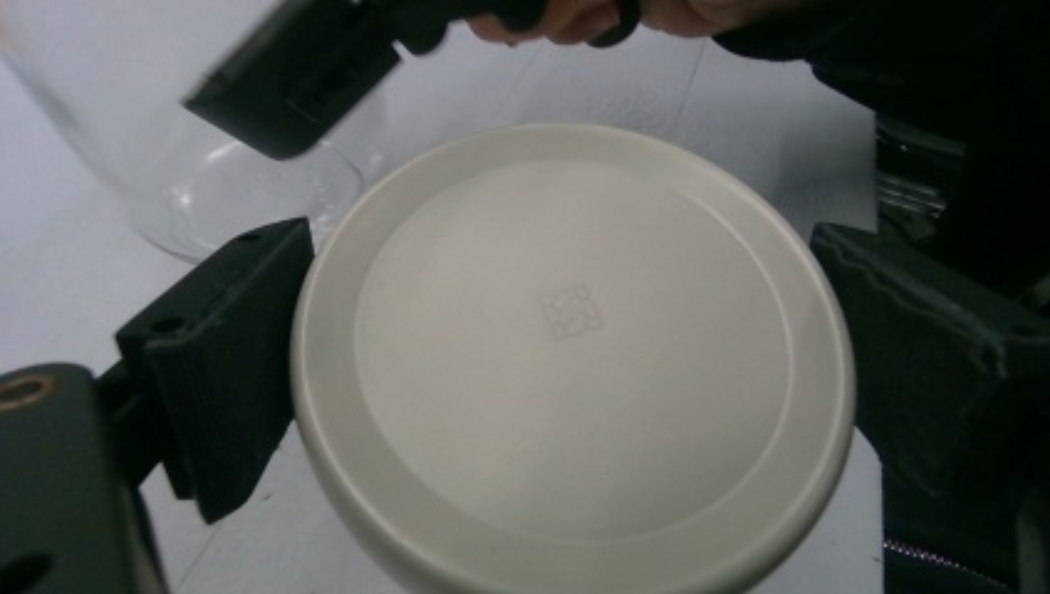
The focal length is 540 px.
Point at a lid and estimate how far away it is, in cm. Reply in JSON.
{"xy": [573, 372], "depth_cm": 7.2}
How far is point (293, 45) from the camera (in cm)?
10.7
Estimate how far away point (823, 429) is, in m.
0.067
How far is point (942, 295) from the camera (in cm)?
6.6
